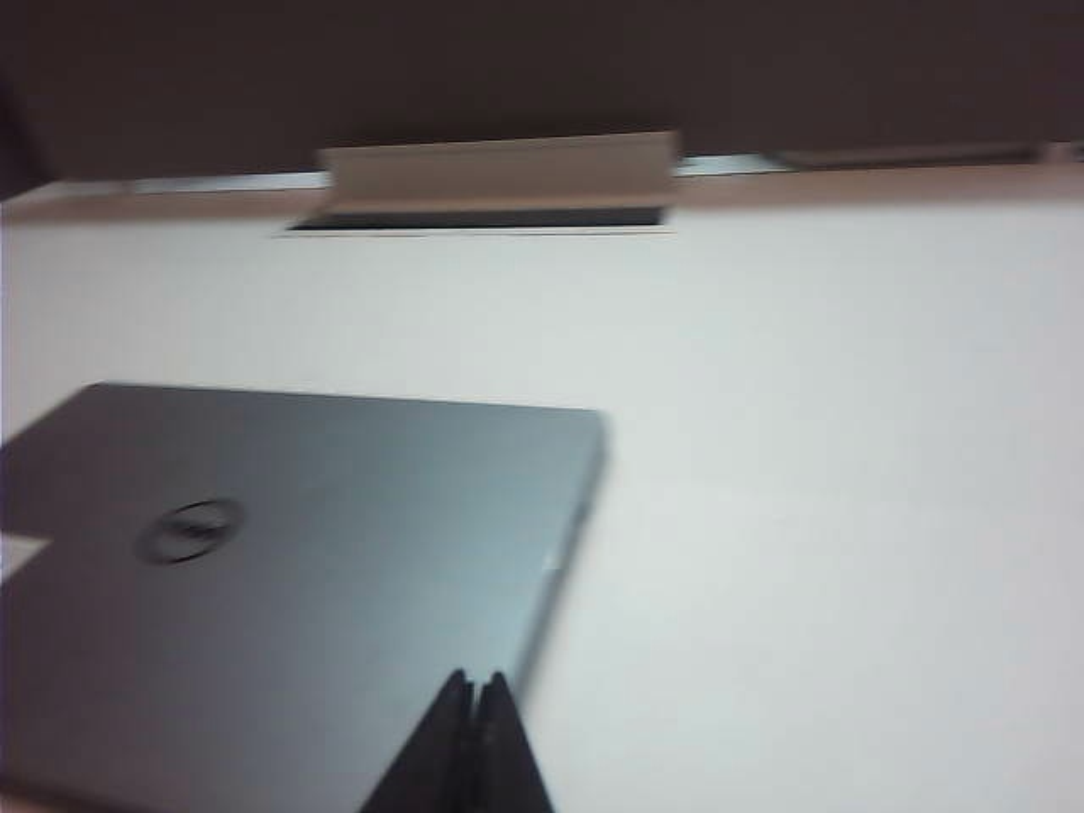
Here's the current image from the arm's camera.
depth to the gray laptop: 29.1 centimeters
